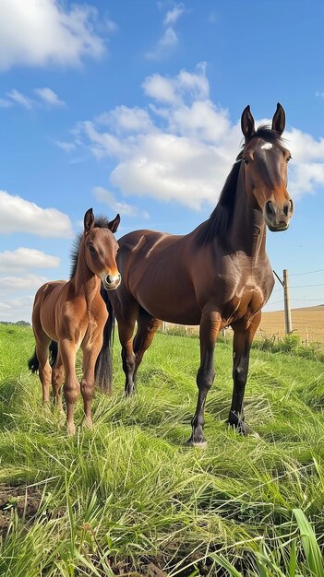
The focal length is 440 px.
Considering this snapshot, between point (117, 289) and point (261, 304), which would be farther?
point (117, 289)

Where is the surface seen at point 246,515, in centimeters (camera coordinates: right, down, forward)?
(43, 115, 221)

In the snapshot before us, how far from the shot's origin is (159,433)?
3.72 m

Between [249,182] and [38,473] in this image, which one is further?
[249,182]

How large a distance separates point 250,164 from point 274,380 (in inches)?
145

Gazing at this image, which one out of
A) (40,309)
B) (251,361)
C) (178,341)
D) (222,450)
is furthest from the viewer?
(178,341)

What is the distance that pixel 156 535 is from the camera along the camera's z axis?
2.05 m

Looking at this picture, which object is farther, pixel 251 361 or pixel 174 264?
pixel 251 361

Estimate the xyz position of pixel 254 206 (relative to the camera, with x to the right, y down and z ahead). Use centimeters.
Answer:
(80, -71, 378)

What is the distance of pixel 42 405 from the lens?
177 inches

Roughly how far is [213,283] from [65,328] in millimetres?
1402

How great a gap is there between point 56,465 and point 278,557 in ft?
4.69

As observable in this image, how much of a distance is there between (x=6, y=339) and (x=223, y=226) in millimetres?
7873

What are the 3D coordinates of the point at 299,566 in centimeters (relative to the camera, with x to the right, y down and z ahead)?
(60, 121, 190)

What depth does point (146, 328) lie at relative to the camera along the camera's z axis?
600cm

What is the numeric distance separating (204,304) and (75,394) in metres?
1.39

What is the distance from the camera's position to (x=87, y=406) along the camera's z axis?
3.97 meters

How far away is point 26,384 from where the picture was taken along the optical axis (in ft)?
17.3

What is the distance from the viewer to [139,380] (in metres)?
6.45

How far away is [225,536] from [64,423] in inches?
83.4

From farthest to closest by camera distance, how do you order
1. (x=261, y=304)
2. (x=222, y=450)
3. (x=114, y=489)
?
(x=261, y=304)
(x=222, y=450)
(x=114, y=489)

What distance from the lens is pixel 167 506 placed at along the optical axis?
7.49ft

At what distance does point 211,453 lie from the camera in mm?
3104
